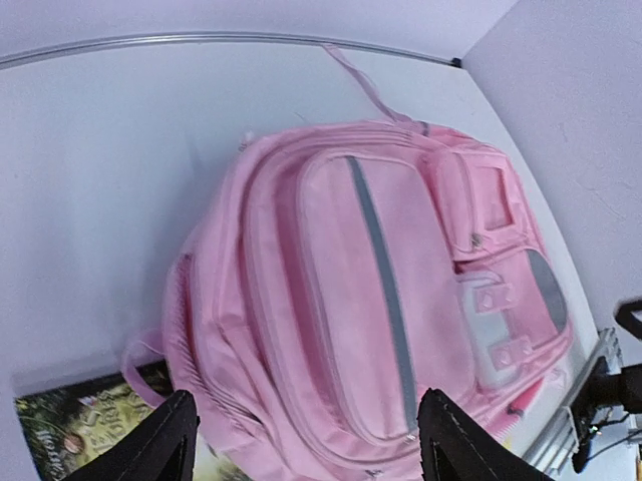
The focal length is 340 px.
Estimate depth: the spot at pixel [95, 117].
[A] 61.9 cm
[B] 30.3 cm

[B] 30.3 cm

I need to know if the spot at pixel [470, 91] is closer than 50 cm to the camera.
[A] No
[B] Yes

[A] No

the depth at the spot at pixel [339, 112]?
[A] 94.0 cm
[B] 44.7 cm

[B] 44.7 cm

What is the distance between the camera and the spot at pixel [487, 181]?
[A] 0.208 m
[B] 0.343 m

[B] 0.343 m

